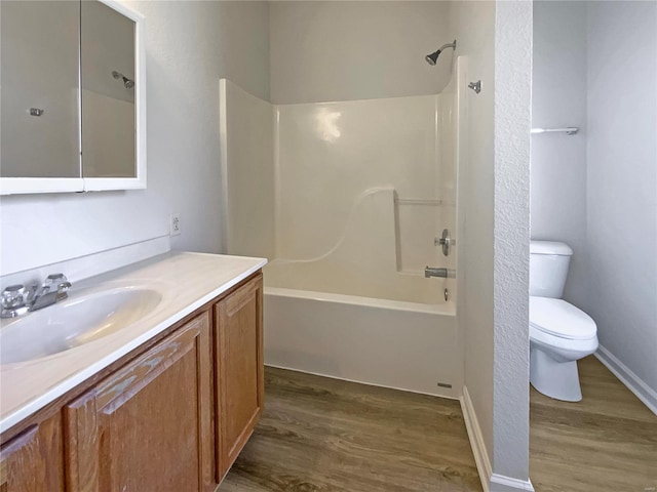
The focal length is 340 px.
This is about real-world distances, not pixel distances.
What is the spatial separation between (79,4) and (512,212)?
1.62 m

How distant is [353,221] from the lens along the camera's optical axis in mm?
2711

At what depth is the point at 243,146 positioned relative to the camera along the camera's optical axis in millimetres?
2357

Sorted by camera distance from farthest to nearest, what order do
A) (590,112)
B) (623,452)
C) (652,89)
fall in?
(590,112) → (652,89) → (623,452)

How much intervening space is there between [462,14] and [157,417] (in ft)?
7.58

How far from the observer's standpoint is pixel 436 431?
1592 millimetres

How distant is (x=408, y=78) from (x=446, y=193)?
97cm

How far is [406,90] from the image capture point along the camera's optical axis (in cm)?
258

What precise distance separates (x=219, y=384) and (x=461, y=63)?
1.88m

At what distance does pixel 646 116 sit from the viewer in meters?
1.78

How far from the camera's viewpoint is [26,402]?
20.1 inches

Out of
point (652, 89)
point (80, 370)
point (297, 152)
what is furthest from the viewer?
point (297, 152)

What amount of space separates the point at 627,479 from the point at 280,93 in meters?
3.09

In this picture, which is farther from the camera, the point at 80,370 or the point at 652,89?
the point at 652,89

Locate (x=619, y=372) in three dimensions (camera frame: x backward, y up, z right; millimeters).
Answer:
(-2023, -754, 1730)

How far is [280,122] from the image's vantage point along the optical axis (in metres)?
2.86

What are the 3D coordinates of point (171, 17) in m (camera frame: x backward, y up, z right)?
(-1.59, 1.07, -0.73)

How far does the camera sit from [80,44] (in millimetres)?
1144

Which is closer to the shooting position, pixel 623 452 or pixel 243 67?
pixel 623 452

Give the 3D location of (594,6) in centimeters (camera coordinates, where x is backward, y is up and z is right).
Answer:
(-216, 152, 169)

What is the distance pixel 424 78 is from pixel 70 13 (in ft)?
7.11

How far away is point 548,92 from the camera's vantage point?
7.51ft

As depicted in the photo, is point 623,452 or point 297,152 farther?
point 297,152
